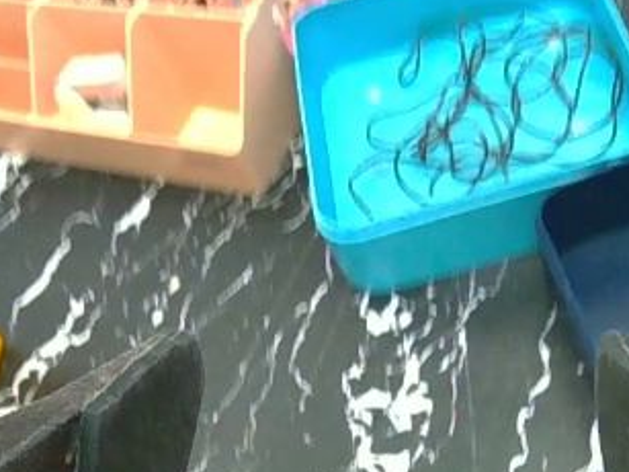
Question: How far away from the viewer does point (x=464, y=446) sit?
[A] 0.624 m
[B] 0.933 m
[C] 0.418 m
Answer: C

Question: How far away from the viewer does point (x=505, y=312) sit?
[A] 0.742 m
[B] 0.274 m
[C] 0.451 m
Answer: C

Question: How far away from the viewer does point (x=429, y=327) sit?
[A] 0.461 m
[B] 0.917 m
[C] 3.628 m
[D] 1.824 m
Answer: A

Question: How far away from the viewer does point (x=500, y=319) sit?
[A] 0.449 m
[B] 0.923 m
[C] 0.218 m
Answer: A

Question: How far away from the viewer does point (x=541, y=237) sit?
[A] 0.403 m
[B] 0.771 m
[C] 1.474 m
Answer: A

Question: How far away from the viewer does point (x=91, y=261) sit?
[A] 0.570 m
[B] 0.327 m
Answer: A

